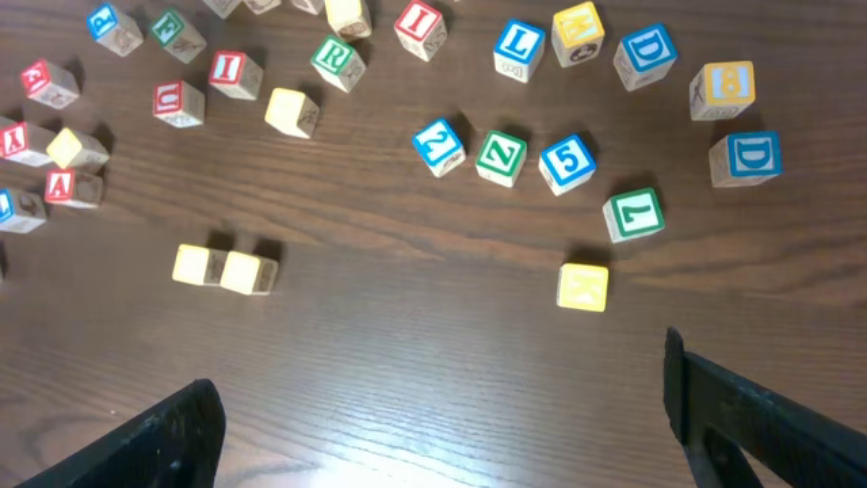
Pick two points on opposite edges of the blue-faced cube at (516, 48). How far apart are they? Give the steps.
True size ≈ 3.5 cm
Endpoints: (499, 40), (539, 60)
Apparent size = √((539 - 499)² + (60 - 40)²) = 45 px
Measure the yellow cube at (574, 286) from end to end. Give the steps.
True size ≈ 3.2 cm
Endpoints: (558, 285), (605, 289)
Apparent size = √((605 - 558)² + (289 - 285)²) = 47 px
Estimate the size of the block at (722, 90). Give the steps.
True size ≈ 3.9 cm
Endpoints: (720, 62), (724, 118)
Apparent size = √((724 - 720)² + (118 - 62)²) = 56 px
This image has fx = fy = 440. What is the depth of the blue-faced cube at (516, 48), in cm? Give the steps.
Distance from the camera = focal length × true size / apparent size = 440 × 3.5 / 45 = 34.2 cm
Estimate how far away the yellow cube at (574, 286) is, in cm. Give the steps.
Distance from the camera = focal length × true size / apparent size = 440 × 3.2 / 47 = 30.0 cm
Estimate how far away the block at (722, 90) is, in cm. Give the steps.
Distance from the camera = focal length × true size / apparent size = 440 × 3.9 / 56 = 30.6 cm
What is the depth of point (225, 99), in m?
0.417
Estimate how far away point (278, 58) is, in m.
0.411
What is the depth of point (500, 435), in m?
0.331
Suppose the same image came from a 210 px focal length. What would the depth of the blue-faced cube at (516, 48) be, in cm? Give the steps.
Distance from the camera = focal length × true size / apparent size = 210 × 3.5 / 45 = 16.3 cm
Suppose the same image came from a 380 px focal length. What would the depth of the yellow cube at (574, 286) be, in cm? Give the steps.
Distance from the camera = focal length × true size / apparent size = 380 × 3.2 / 47 = 25.9 cm
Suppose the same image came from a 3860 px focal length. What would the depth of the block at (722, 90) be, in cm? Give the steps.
Distance from the camera = focal length × true size / apparent size = 3860 × 3.9 / 56 = 268.8 cm
